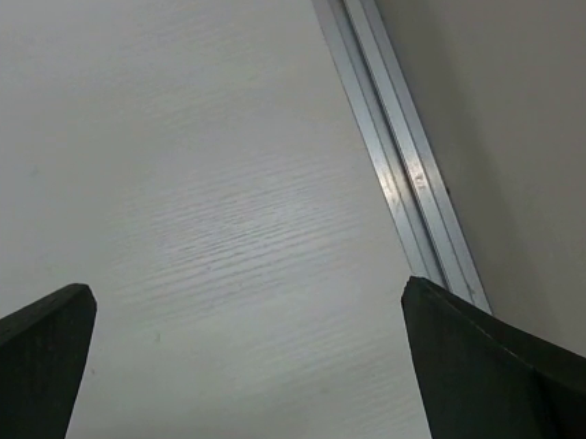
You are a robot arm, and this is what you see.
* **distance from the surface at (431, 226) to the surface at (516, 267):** 5.2 cm
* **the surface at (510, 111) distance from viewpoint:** 27.1 cm
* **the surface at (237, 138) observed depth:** 29.5 cm
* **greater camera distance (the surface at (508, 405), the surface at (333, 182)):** the surface at (333, 182)
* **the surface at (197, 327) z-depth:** 27.7 cm
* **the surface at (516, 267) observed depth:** 30.6 cm
